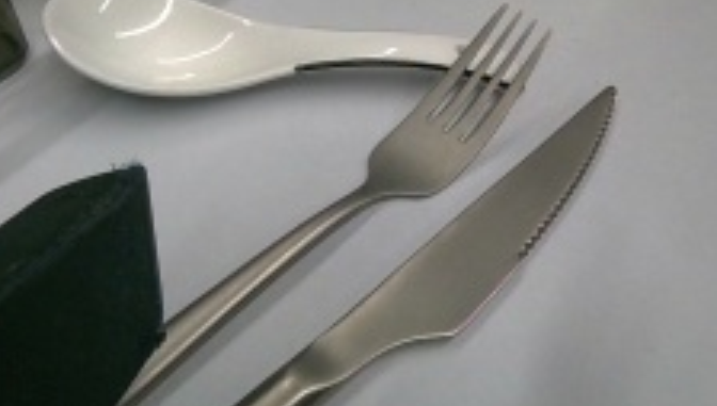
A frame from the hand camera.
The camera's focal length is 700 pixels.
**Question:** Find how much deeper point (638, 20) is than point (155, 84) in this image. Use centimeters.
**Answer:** Roughly 4.0 cm.

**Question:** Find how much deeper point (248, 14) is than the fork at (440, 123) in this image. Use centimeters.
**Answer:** Roughly 3.1 cm.

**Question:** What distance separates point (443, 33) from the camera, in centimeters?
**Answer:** Roughly 22.7 cm.

